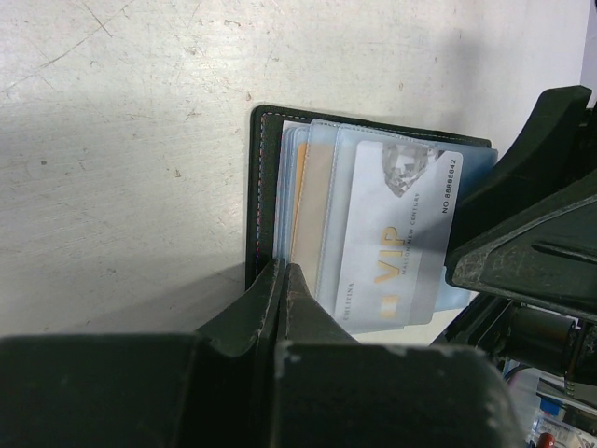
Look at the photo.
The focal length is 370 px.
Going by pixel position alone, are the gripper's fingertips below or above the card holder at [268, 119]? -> below
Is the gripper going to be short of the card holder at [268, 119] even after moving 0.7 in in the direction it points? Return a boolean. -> true
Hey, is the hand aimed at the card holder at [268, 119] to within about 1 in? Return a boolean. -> false
